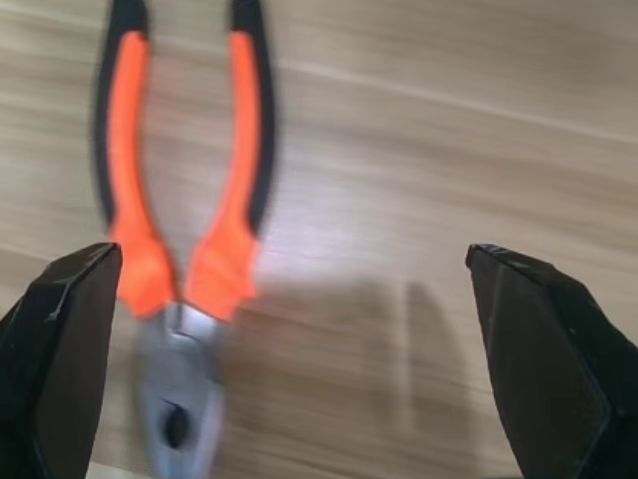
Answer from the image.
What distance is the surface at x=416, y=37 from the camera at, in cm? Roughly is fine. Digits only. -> 20
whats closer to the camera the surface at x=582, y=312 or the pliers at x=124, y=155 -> surface at x=582, y=312
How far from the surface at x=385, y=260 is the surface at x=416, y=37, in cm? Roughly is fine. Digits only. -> 7
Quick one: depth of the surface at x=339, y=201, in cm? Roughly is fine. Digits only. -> 19
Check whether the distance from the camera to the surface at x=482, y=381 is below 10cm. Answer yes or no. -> No
